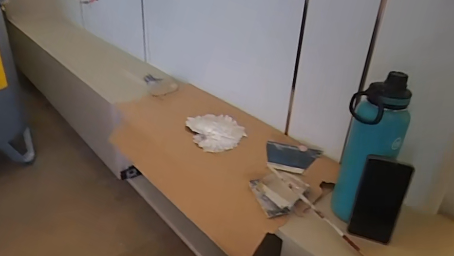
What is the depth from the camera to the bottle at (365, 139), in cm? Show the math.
Opposite edges: (374, 82), (348, 222)
Physical span parallel to the image plane ≈ 26.5 cm
Span in pixels = √((374 − 348)² + (222 − 82)²) = 142 px
Focal length ≈ 350 px
Distance = focal length × physical span ÷ span in pixels = 350 × 26.5 ÷ 142 = 65.3 cm
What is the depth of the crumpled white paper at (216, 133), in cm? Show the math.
Opposite edges: (192, 136), (245, 128)
Physical span parallel to the image plane ≈ 14.1 cm
Span in pixels = √((245 − 192)² + (136 − 128)²) = 54 px
Distance = focal length × physical span ÷ span in pixels = 350 × 14.1 ÷ 54 = 91.4 cm
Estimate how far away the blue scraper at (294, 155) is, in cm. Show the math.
Opposite edges: (266, 144), (322, 153)
Physical span parallel to the image plane ≈ 14.1 cm
Span in pixels = √((322 − 266)² + (153 − 144)²) = 57 px
Distance = focal length × physical span ÷ span in pixels = 350 × 14.1 ÷ 57 = 86.6 cm
